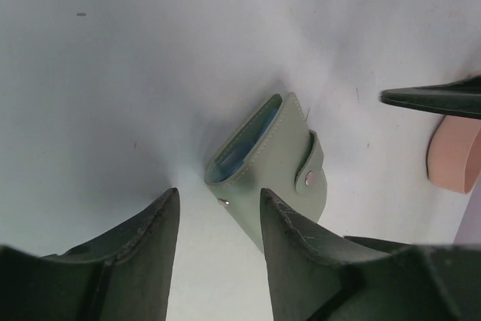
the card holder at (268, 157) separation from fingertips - 3.8 cm
